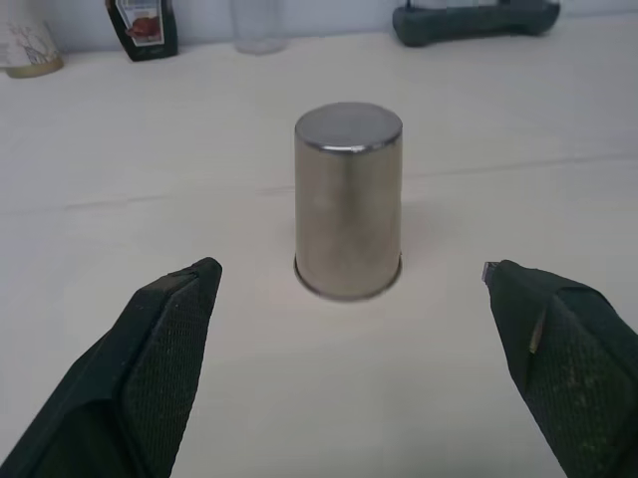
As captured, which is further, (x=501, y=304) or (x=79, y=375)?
(x=501, y=304)

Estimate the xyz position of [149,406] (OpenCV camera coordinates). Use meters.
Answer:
(-0.027, 0.027, 0.063)

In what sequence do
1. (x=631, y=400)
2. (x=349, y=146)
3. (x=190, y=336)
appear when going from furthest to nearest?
(x=349, y=146), (x=190, y=336), (x=631, y=400)

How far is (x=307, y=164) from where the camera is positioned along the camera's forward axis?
0.16 metres

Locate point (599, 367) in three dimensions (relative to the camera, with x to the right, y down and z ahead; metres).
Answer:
(0.044, 0.020, 0.061)

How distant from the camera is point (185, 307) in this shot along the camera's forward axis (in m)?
0.08

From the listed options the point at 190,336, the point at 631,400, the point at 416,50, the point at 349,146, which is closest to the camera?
the point at 631,400

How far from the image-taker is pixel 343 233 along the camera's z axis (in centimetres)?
16.8

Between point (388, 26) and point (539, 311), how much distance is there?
23.33 inches

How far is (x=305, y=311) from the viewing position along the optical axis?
18.7cm

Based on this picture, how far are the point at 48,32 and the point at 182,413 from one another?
1.901 feet

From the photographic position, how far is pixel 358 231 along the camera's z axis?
16.8cm

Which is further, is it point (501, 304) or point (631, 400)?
point (501, 304)

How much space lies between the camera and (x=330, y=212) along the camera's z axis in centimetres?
16.4

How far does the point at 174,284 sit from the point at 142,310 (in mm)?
11

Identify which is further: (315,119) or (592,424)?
(315,119)

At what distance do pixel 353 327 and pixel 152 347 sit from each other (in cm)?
12.5

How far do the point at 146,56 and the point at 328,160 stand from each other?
1.535 ft

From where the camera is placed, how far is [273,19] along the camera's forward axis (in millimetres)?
490

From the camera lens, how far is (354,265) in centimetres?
17.6

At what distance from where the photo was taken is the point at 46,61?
47.7cm

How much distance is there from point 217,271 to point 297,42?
1.739 ft

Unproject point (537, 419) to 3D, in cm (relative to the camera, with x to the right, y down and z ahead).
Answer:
(4.3, 3.5, 7.6)
